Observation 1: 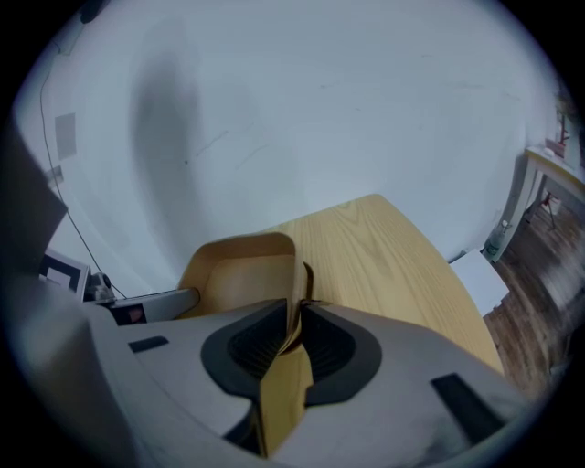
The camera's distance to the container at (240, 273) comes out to 16.2 cm.
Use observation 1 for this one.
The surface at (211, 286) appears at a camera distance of 16.1 cm.
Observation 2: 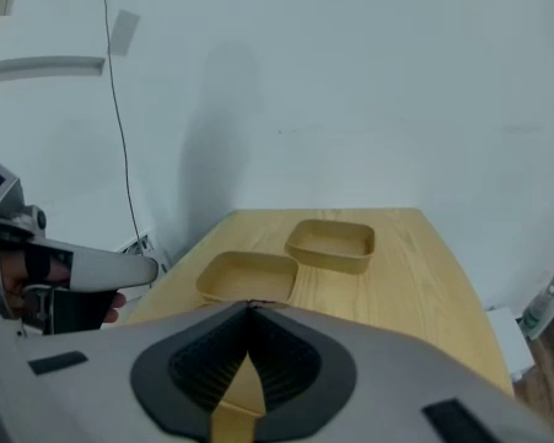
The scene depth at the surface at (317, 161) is 50.6 cm.
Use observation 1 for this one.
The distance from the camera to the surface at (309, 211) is 32.4 cm.
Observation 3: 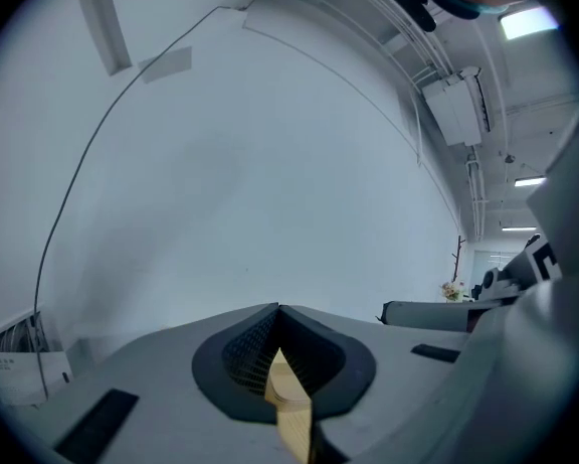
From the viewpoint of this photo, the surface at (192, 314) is 38.1 cm away.
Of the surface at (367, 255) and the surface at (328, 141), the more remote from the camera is the surface at (367, 255).
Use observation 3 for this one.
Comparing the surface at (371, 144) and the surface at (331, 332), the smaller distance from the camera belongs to the surface at (331, 332).
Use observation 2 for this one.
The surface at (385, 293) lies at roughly 27.5 cm from the camera.
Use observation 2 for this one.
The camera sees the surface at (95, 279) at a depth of 8.2 cm.
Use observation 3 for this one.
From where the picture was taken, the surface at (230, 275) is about 43.7 cm away.
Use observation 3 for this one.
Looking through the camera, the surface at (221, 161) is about 41.4 cm away.
